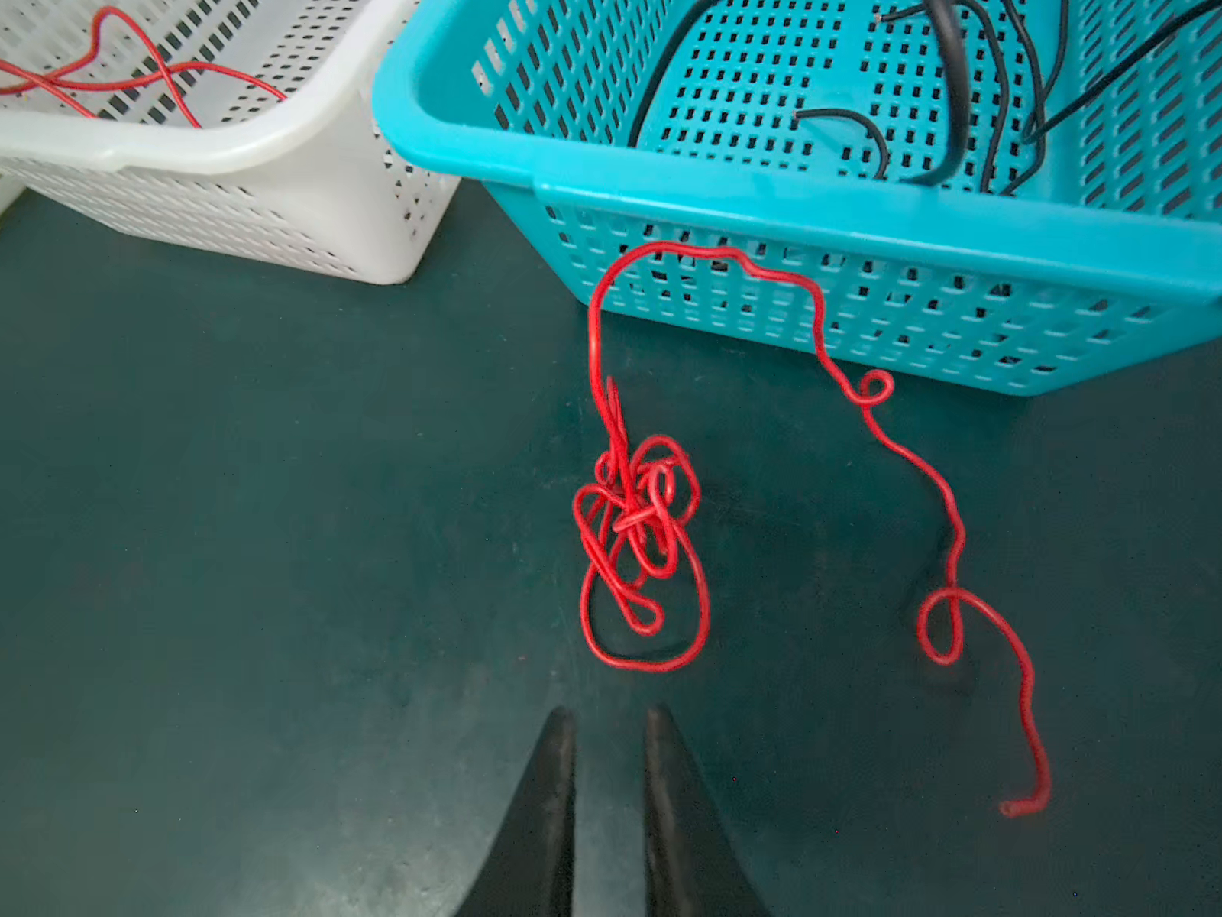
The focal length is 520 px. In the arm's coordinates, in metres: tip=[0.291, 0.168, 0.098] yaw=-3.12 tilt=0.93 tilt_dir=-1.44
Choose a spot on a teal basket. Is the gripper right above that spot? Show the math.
Teal basket: pixel (1135, 256)
Spot straight below the gripper: (633, 726)
Error right in the image ≈ 0.106 m
Error up in the image ≈ 0.077 m
Image right, in the arm's axes = (cos(yaw), sin(yaw)) = (cos(-3.12), sin(-3.12)) = (-1.000, -0.022)
Image up, in the arm's axes = (-sin(yaw), cos(yaw)) = (0.022, -1.000)
Move = error right × image right + error up × image up = 0.106 × (-1.000, -0.022) + 0.077 × (0.022, -1.000) = (-0.104, -0.079) m
New position = tip + move = (0.291, 0.168) + (-0.104, -0.079) = (0.187, 0.089) m
Distance to move = √((-0.104)² + (-0.079)²) = 0.131 m
Lined up (within 0.02 m)? 0.131 ≥ 0.02, so no
